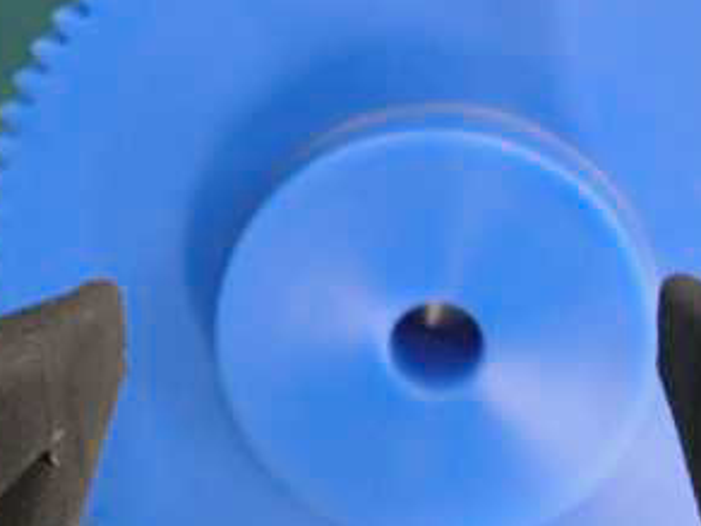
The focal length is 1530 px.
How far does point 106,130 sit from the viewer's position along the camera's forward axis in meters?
0.183

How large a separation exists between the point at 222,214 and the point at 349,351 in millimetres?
23

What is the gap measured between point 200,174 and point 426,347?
3.3 centimetres

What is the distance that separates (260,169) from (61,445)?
4.6 cm

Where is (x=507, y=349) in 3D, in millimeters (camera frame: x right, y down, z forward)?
(18, 10, 173)

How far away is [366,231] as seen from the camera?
0.171 metres

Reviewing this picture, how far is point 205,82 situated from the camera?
7.03 inches

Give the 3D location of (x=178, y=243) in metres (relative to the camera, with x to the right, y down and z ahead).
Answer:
(-0.020, -0.002, 0.183)

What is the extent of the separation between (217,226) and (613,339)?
0.158ft

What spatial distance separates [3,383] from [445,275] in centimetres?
5.8

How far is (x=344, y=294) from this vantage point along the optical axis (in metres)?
0.173

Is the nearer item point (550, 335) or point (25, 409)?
point (25, 409)

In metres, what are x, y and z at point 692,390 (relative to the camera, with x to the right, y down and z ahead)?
(0.033, 0.012, 0.147)

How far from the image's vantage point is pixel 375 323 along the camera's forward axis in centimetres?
17.3

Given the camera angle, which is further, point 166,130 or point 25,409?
point 166,130

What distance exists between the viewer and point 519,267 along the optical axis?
0.170 m

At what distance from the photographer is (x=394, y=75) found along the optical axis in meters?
0.175

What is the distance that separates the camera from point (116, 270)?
185mm

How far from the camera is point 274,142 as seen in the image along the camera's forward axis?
17.8 centimetres

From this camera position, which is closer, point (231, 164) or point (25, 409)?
point (25, 409)
